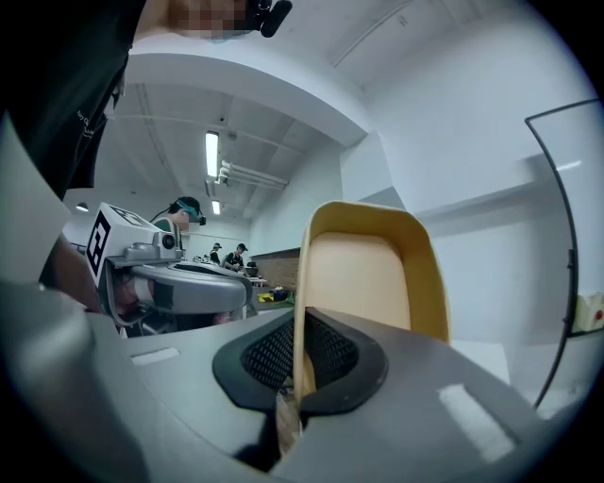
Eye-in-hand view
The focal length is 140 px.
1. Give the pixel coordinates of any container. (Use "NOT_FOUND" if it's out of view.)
(x=371, y=273)
